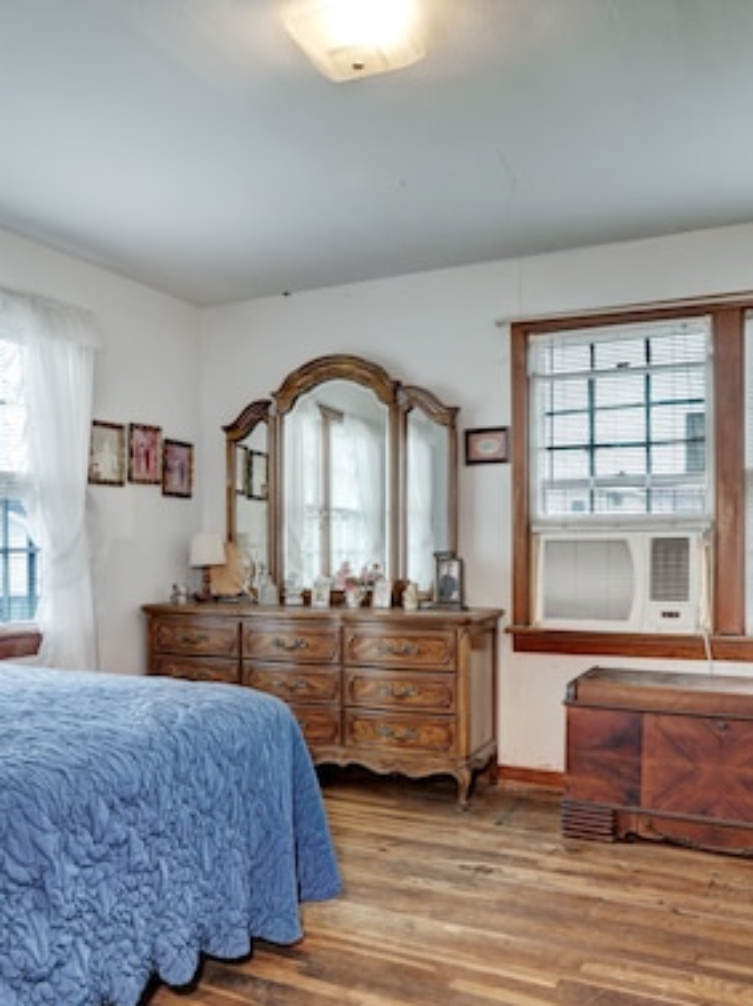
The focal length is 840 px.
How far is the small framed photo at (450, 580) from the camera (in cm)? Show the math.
Edge pixels: (450, 552), (450, 608)
True size ≈ 28.3 cm
Size in the image = 608 - 552 = 56 px
Distance from the camera = focal length · true size / size in the image = 840 · 28.3 / 56 = 424.5 cm
